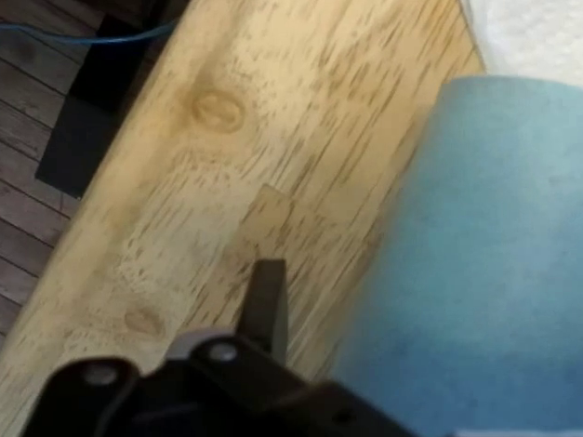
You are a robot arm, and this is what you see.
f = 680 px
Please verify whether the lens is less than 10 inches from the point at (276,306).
yes
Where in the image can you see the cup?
(534,222)
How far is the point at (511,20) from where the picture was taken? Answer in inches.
roughly 7.4 inches
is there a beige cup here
no
